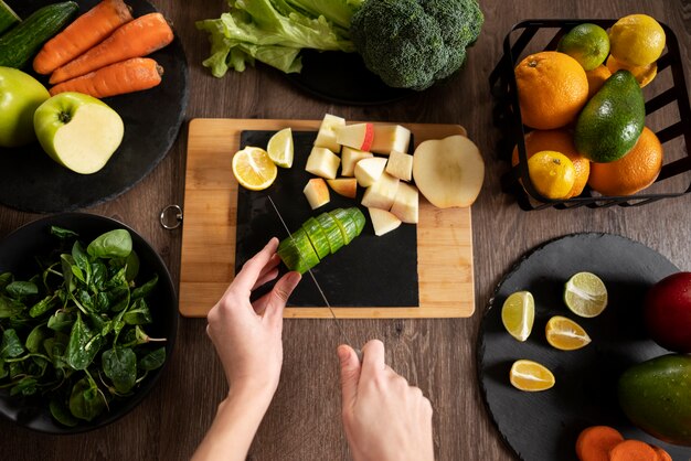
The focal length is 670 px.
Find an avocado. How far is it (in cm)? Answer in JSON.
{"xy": [612, 119], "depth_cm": 64.9}
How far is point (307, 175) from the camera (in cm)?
74.9
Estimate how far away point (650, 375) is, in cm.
67.4
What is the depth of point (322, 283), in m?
0.724
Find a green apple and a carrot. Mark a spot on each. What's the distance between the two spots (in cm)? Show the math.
Green apple: at (78, 131), depth: about 69.5 cm
Carrot: at (119, 46), depth: about 75.0 cm
Difference in the image plane: about 10.6 cm
Depth difference = 75.0 - 69.5 = 5.5 cm
Distance = sqrt(difference in the image plane^2 + depth difference^2) = sqrt(10.6^2 + 5.5^2) = 11.9 cm
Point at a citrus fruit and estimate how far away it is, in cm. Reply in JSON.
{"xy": [550, 89], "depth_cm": 67.2}
